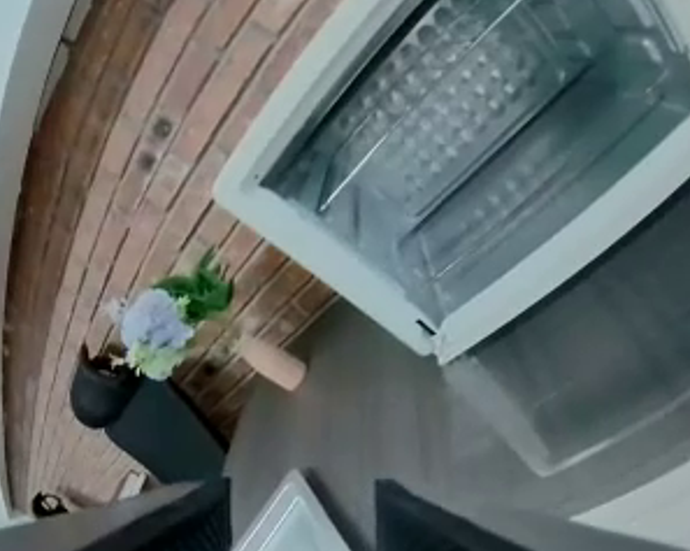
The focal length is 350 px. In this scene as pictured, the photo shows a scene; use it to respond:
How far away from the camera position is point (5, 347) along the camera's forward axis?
0.858m

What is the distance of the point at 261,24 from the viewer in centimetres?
46.2

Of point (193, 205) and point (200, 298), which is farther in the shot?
point (193, 205)

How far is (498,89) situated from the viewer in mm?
430

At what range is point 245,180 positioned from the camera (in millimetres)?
256

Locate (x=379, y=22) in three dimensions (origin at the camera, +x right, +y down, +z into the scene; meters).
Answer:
(0.025, -0.161, 0.202)

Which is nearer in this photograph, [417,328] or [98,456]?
[417,328]

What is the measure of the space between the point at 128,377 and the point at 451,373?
0.739 m

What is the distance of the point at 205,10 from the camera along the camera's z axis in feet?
1.468

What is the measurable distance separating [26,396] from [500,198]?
64.62 inches

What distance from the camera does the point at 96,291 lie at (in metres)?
0.722

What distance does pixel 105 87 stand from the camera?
0.497 metres

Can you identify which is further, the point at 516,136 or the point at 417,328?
the point at 516,136

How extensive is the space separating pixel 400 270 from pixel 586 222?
172 mm

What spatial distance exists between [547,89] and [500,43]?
8.2 cm

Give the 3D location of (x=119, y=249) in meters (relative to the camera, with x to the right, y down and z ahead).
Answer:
(-0.481, -0.064, 0.663)

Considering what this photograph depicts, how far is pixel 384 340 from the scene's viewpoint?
0.466 metres

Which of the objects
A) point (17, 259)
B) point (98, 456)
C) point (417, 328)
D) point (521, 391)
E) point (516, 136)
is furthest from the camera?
point (98, 456)

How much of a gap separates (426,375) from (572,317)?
6.12 inches

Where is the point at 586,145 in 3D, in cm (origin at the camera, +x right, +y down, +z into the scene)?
(26.5, -14.5, 34.6)

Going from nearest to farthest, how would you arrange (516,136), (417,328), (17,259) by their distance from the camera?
(417,328)
(516,136)
(17,259)

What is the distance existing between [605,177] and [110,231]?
2.661 feet

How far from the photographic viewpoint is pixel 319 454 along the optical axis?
40.6 centimetres
